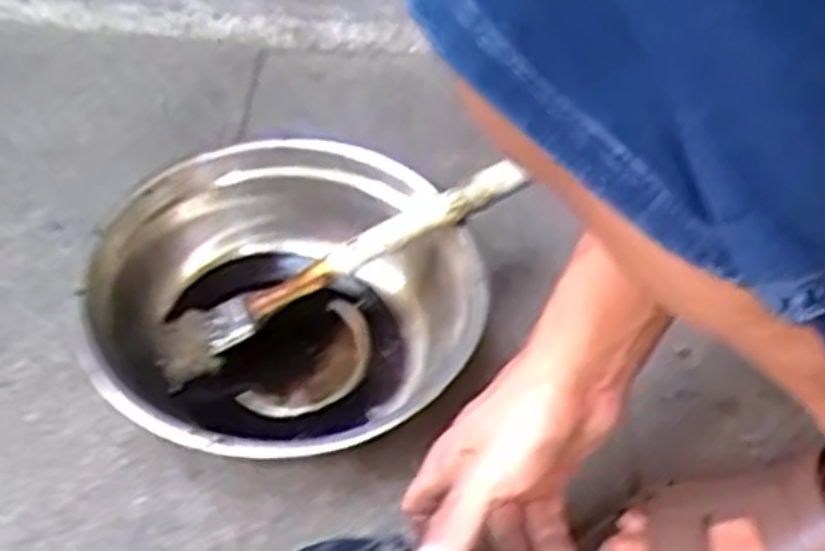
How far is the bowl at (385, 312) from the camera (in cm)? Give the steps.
Edge pixels: (78, 299), (491, 299)
Physical size parallel to the image plane ≈ 26.5 cm
Size in pixels = 491 − 78 = 413 px
Focal length ≈ 960 px
Depth = focal length × physical size ÷ size in pixels = 960 × 26.5 ÷ 413 = 61.6 cm
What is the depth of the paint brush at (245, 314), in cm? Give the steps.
Edge pixels: (158, 362), (528, 176)
Physical size parallel to the image plane ≈ 27.2 cm
Size in pixels = √((528 − 158)² + (362 − 176)²) = 414 px
Depth = focal length × physical size ÷ size in pixels = 960 × 27.2 ÷ 414 = 63.1 cm
